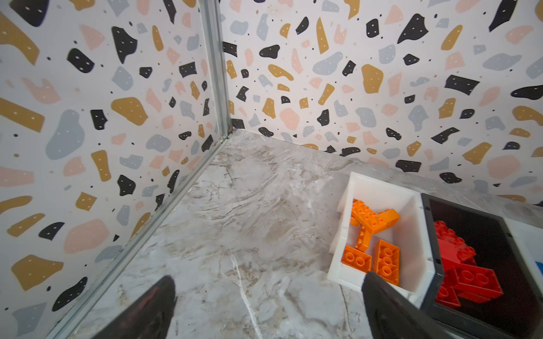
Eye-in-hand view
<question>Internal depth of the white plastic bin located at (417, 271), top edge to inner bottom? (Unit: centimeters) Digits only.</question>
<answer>7.4</answer>
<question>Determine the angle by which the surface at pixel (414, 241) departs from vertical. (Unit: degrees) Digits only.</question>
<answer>0</answer>
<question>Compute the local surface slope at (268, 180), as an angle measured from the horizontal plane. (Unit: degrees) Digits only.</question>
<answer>0</answer>
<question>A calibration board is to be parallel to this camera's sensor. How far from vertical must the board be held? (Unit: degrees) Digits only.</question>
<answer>43</answer>
